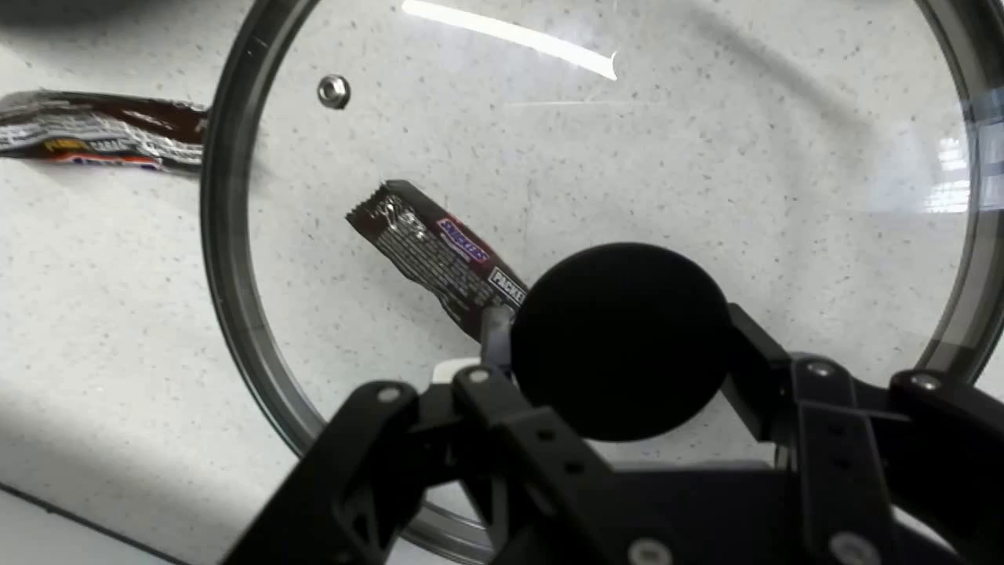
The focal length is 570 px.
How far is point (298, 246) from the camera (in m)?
0.309
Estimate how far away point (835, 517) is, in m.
0.074
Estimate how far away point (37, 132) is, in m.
0.264
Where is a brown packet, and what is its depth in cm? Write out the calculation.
Pixel: (441, 256)
Edge pixels: (414, 281), (465, 226)
Apparent size = √((465 − 414)² + (281 − 226)²) = 75 px
True size ≈ 3.8 cm
Distance from the camera = focal length × true size / apparent size = 570 × 3.8 / 75 = 28.9 cm
